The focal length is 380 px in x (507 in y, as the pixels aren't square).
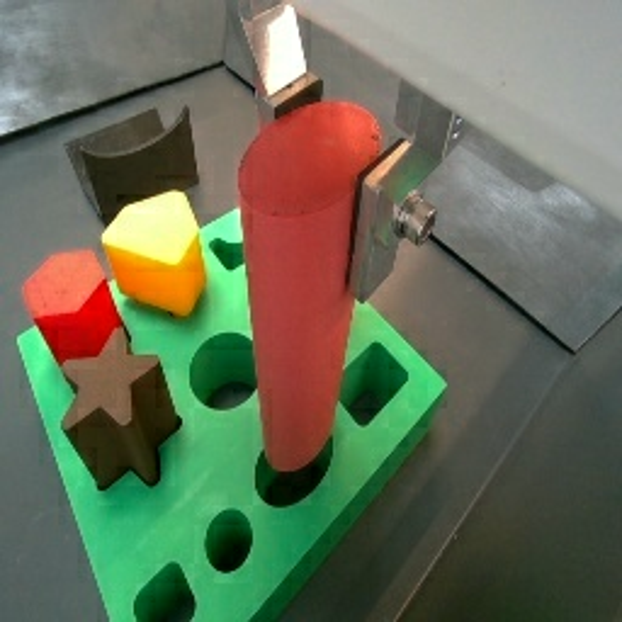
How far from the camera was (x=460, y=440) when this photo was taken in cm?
30.7

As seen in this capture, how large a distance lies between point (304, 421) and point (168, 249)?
145 mm

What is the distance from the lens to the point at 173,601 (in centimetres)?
23.1

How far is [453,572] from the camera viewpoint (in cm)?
22.9

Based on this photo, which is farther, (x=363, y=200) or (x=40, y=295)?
(x=40, y=295)

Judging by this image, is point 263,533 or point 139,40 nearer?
point 263,533

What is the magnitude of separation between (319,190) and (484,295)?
0.333 meters

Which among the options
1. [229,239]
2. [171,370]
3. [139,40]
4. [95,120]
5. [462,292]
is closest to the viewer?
[171,370]

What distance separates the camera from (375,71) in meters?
0.501

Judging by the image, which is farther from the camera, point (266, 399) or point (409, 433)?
point (409, 433)

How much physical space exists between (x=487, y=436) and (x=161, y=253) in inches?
10.81

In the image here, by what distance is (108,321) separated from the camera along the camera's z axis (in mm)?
260

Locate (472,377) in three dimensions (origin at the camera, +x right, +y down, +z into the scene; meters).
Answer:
(0.151, 0.043, 0.339)

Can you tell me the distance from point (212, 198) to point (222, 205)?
0.018 metres

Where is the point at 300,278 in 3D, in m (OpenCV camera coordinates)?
(-0.001, -0.009, 0.131)

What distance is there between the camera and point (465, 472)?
293 millimetres

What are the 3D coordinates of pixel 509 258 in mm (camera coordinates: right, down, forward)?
(212, -43, 391)

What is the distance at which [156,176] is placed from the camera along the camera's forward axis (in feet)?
1.460

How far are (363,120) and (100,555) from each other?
216 mm

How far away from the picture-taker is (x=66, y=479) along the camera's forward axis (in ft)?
0.756

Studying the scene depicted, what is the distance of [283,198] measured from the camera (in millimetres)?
116

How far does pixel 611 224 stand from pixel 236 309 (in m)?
0.348

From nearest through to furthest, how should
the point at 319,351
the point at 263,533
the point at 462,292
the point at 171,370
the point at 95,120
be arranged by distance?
the point at 319,351 < the point at 263,533 < the point at 171,370 < the point at 462,292 < the point at 95,120
